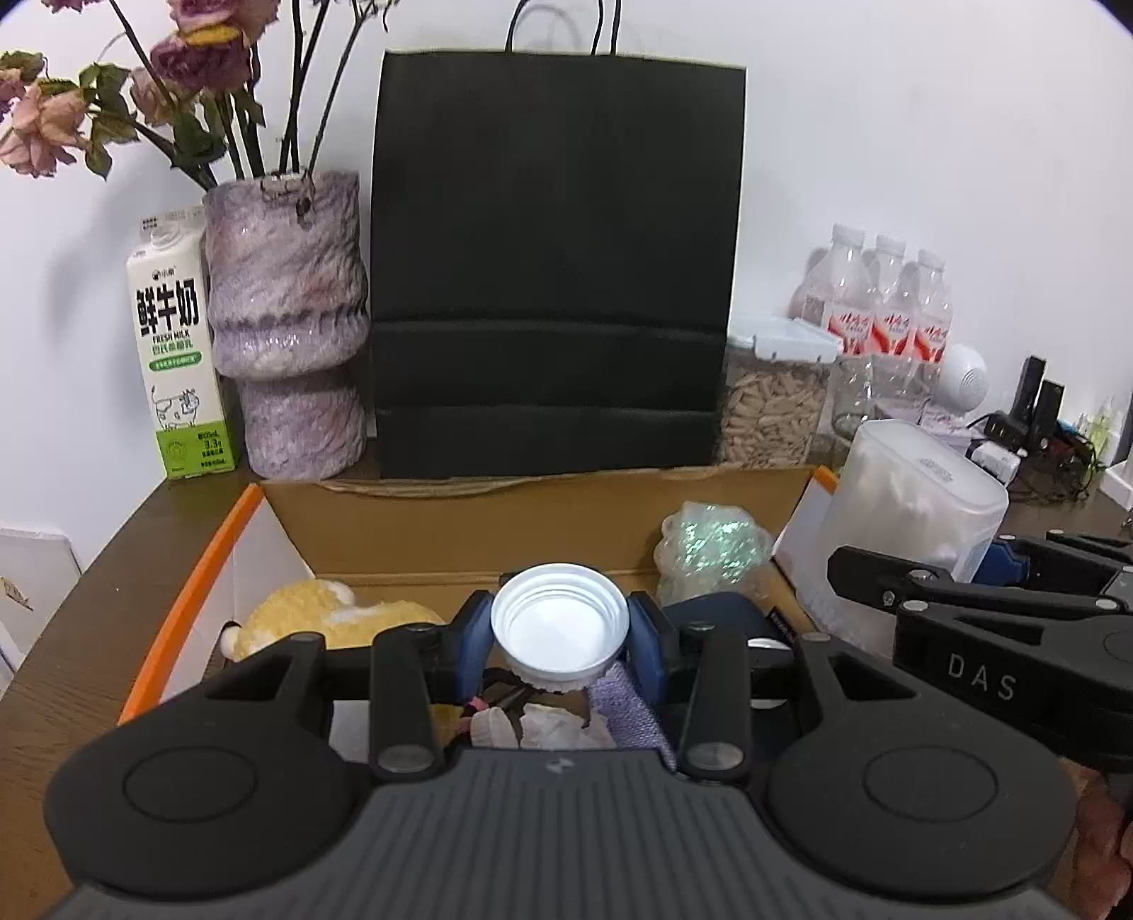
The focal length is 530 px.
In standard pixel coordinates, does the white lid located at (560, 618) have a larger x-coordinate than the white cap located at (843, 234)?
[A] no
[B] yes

[A] no

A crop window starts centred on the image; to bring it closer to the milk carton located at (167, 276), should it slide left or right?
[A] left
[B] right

[A] left

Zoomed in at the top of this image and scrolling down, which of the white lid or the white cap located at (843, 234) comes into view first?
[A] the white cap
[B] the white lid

[A] the white cap

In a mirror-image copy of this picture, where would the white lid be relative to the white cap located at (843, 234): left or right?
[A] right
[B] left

[A] right

